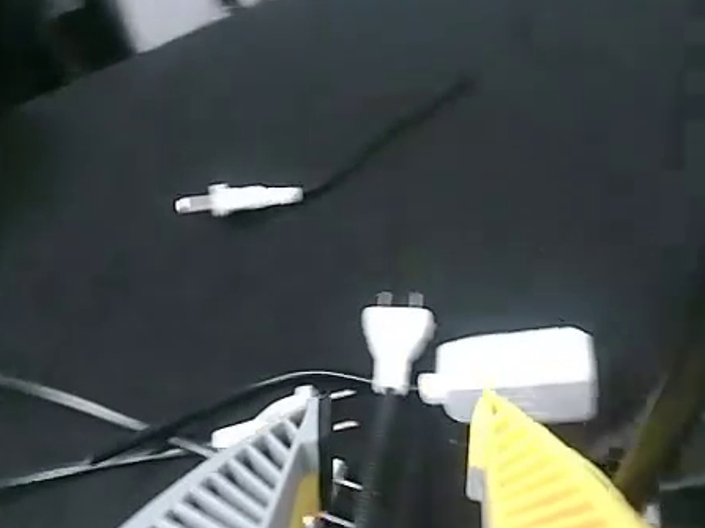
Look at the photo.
[INFO] estimated depth of the spot at x=213, y=133: 393 mm
[INFO] Euclidean the spot at x=213, y=133–the spot at x=462, y=461: 232 mm
[INFO] the spot at x=339, y=33 distance to camera: 443 mm
[INFO] camera depth of the spot at x=40, y=355: 305 mm
